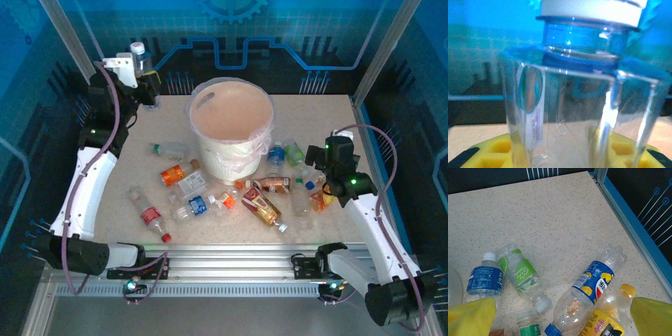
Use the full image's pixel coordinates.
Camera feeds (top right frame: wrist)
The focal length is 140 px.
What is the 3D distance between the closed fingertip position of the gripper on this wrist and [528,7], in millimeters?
370

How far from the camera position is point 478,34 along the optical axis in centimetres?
37.7

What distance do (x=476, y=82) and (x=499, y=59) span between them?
12.0 centimetres

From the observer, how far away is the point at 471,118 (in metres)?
0.54

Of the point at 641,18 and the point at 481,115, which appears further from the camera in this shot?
the point at 481,115

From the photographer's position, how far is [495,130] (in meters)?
0.56

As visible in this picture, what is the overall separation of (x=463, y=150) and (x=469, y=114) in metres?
0.13

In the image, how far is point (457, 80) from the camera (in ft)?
1.46

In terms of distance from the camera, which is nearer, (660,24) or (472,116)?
(660,24)

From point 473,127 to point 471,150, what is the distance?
0.60m

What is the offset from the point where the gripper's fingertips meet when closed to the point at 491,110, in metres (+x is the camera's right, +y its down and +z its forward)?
(-0.276, 0.072, 0.447)

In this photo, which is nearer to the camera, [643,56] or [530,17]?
[530,17]

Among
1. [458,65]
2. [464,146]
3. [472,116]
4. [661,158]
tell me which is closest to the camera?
[661,158]

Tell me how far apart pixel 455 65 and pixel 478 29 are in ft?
0.46

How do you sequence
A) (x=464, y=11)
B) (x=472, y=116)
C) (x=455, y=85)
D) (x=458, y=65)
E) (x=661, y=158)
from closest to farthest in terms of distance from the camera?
(x=661, y=158)
(x=464, y=11)
(x=458, y=65)
(x=455, y=85)
(x=472, y=116)

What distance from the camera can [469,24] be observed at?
1.180 ft

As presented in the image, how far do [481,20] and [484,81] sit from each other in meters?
0.20

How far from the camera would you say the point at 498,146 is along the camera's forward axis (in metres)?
0.07

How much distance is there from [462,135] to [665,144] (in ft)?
2.88

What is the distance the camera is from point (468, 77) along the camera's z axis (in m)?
0.45

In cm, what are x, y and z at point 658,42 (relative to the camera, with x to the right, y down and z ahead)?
(36.6, -15.3, 49.8)

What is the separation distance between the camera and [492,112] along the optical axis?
0.55 m

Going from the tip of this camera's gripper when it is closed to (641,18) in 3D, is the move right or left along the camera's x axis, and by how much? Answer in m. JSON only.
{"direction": "right", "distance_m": 0.262}

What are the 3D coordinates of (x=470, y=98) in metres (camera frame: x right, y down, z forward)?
(-0.328, 0.055, 0.493)

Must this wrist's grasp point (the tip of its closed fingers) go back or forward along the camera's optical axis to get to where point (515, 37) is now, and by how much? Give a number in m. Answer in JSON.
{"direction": "forward", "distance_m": 0.307}

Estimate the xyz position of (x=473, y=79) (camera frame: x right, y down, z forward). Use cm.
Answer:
(-28.8, -1.6, 45.1)

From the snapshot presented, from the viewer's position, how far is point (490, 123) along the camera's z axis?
581 millimetres
